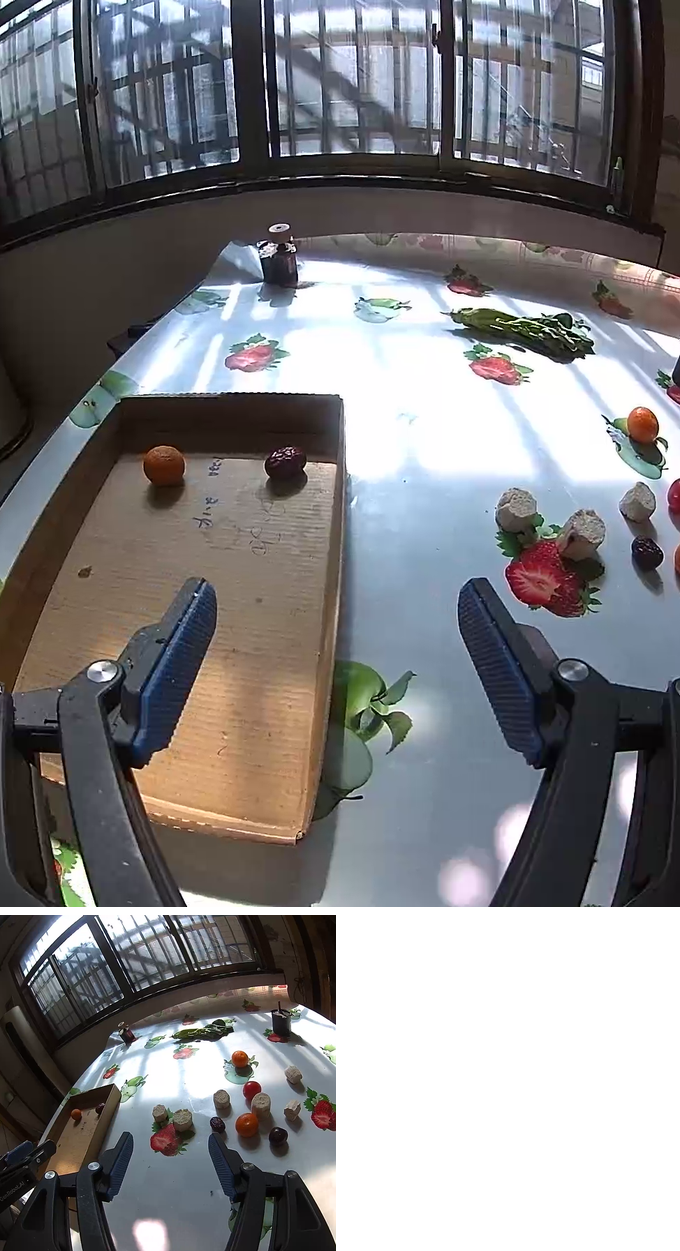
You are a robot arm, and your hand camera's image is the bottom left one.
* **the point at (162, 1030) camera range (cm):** 64.6
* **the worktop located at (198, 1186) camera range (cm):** 16.5
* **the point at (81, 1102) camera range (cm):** 42.9
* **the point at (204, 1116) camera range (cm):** 24.7
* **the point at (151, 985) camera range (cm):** 123.2
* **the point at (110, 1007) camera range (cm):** 140.5
